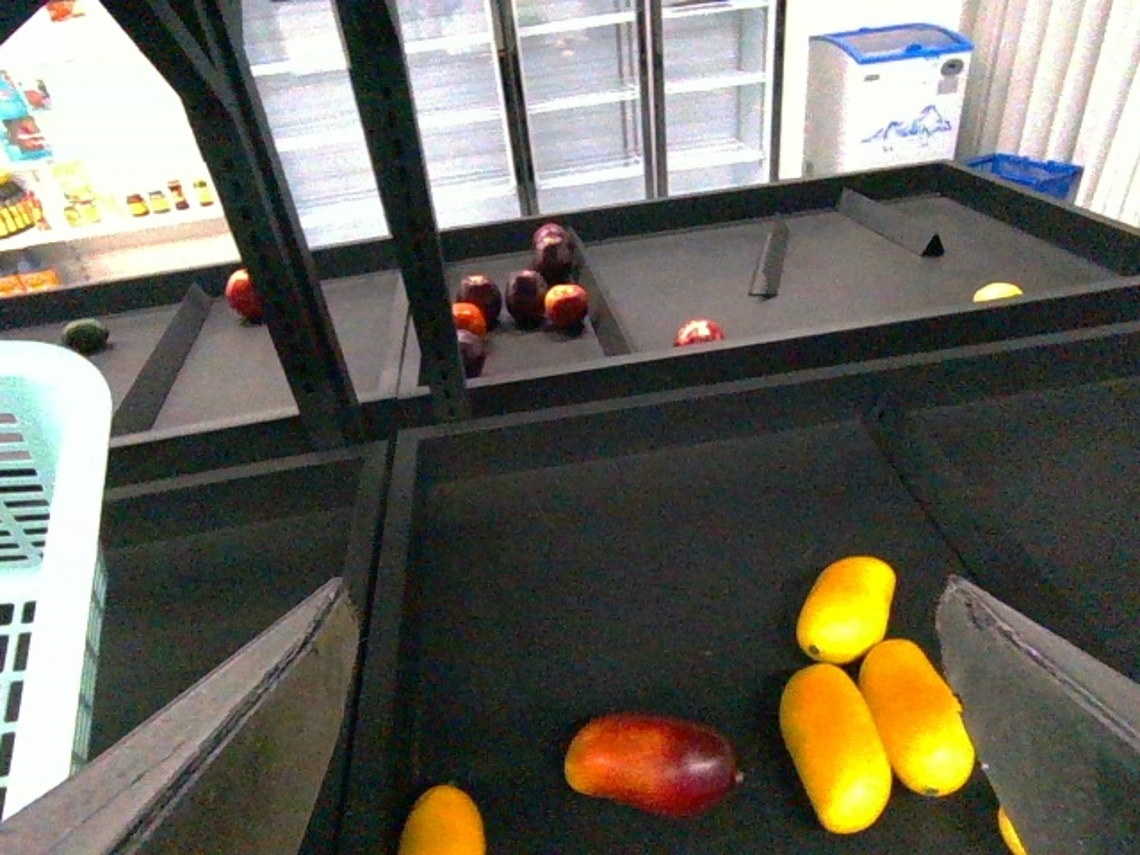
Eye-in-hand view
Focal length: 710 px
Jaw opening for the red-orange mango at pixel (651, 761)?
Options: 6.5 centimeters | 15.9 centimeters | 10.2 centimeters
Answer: 6.5 centimeters
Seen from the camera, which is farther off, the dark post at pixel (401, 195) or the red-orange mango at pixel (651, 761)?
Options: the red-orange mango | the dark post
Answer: the dark post
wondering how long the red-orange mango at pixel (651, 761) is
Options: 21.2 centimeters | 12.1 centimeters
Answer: 12.1 centimeters
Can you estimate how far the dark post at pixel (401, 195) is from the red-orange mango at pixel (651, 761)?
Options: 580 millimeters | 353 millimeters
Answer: 580 millimeters
